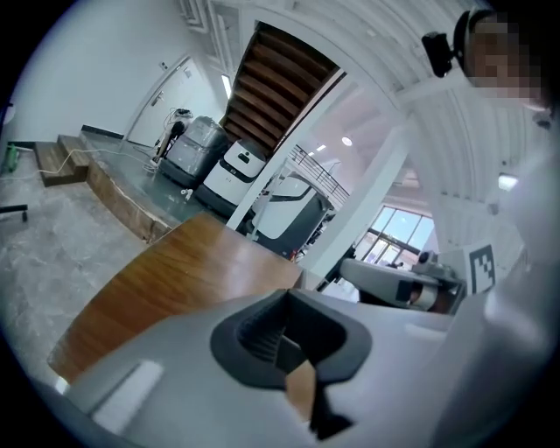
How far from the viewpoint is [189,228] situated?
0.348 metres

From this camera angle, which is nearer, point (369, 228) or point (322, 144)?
point (322, 144)

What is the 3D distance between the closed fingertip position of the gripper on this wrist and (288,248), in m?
1.431

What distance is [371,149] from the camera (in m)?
4.864

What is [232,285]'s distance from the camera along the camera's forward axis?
279 millimetres

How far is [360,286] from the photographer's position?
0.112 metres

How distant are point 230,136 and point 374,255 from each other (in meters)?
7.830

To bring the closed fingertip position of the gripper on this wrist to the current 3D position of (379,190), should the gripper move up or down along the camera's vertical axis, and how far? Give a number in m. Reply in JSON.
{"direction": "up", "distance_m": 0.378}

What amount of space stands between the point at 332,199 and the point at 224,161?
6357 mm

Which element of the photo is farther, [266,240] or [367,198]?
[266,240]

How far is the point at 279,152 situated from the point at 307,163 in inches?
234.13

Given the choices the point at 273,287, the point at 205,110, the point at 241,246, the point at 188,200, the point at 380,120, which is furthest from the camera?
the point at 380,120

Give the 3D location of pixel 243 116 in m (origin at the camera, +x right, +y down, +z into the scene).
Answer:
(-0.732, -2.042, 2.057)

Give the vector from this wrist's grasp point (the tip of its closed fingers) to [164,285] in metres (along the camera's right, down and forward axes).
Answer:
(-0.204, 0.050, 0.056)

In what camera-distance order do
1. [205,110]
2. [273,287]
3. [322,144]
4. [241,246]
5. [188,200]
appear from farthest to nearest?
[322,144] → [205,110] → [188,200] → [241,246] → [273,287]

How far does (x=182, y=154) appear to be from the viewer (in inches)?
58.72

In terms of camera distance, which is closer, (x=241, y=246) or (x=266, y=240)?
(x=241, y=246)

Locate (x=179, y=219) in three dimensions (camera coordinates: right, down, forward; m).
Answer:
(-0.945, -0.043, 1.043)

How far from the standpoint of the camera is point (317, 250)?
1.261 meters

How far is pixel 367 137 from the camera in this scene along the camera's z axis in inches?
182.56

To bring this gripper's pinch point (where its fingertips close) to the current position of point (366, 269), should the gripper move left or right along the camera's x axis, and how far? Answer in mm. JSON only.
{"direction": "right", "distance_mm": 74}

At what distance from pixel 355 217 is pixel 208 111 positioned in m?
4.362

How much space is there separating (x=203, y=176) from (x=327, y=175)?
6.297m

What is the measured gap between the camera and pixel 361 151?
17.583 feet

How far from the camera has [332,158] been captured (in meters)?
6.131

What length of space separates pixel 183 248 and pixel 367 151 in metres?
7.316

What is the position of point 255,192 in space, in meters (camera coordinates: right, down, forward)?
(-0.237, -0.280, 1.126)
